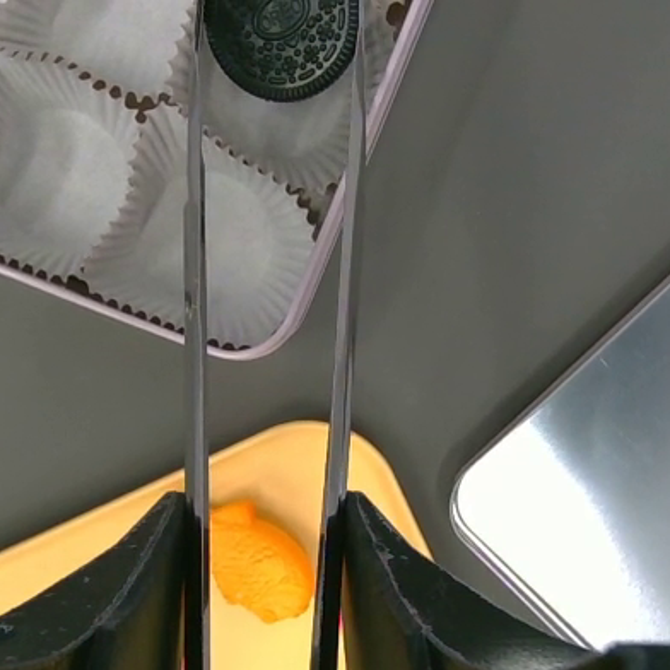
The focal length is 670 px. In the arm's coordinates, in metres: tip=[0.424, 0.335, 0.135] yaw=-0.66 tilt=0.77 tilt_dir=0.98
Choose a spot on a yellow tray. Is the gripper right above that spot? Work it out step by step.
Yellow tray: at (277, 469)
Spot straight below the gripper: (288, 440)
Error right in the picture ≈ -0.004 m
Error up in the picture ≈ -0.011 m
Picture right, in the arm's axes = (cos(yaw), sin(yaw)) = (cos(-0.66), sin(-0.66)) = (0.790, -0.613)
Picture up, in the arm's axes = (-sin(yaw), cos(yaw)) = (0.613, 0.790)
Move = error right × picture right + error up × picture up = -0.004 × (0.790, -0.613) + (-0.011) × (0.613, 0.790) = (-0.010, -0.006) m
Goal = tip + move = (0.424, 0.335) + (-0.010, -0.006) = (0.414, 0.329) m
Length of the move = √((-0.010)² + (-0.006)²) = 0.012 m
Lined up (within 0.02 m)? 0.012 < 0.02, so yes
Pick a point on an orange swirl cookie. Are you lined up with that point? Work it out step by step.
Orange swirl cookie: at (262, 571)
Spot straight below the gripper: (288, 440)
Error right in the picture ≈ -0.009 m
Error up in the picture ≈ -0.047 m
Picture right, in the arm's axes = (cos(yaw), sin(yaw)) = (cos(-0.66), sin(-0.66)) = (0.790, -0.613)
Picture up, in the arm's axes = (-sin(yaw), cos(yaw)) = (0.613, 0.790)
Move = error right × picture right + error up × picture up = -0.009 × (0.790, -0.613) + (-0.047) × (0.613, 0.790) = (-0.036, -0.032) m
Goal = tip + move = (0.424, 0.335) + (-0.036, -0.032) = (0.388, 0.303) m
Length of the move = √((-0.036)² + (-0.032)²) = 0.048 m
Lined up (within 0.02 m)? 0.048 ≥ 0.02, so no
